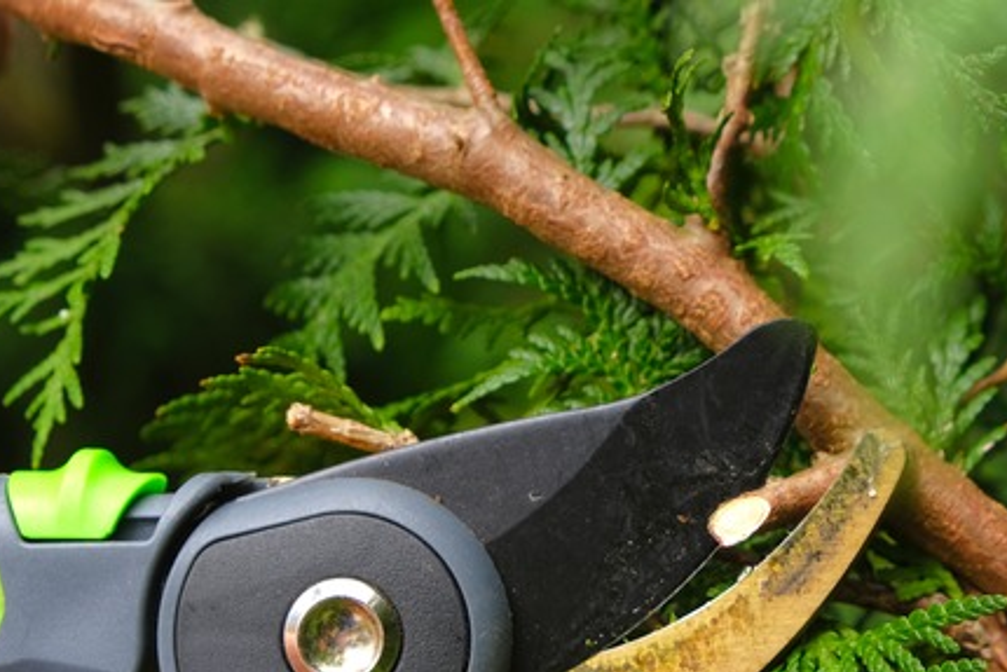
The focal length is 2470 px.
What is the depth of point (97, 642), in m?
0.29
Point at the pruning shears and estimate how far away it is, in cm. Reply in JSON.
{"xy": [352, 640], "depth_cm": 28.8}
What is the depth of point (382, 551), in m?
0.29
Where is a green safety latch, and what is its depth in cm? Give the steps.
Position in the image: (78, 497)
Edge pixels: (10, 511), (167, 478)
Apparent span = √((167 − 10)² + (511 − 478)²) = 160 px
Real span ≈ 1.9 cm
Distance = focal length × real span ÷ apparent span = 2470 × 1.9 ÷ 160 = 29.3 cm
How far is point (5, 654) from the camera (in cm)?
29.6
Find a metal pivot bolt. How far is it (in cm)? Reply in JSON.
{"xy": [343, 638], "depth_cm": 28.8}
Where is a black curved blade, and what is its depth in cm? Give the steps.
Position in the image: (610, 495)
Edge pixels: (492, 560), (806, 378)
Apparent span = √((806 − 492)² + (560 − 378)²) = 363 px
Real span ≈ 4.2 cm
Distance = focal length × real span ÷ apparent span = 2470 × 4.2 ÷ 363 = 28.6 cm
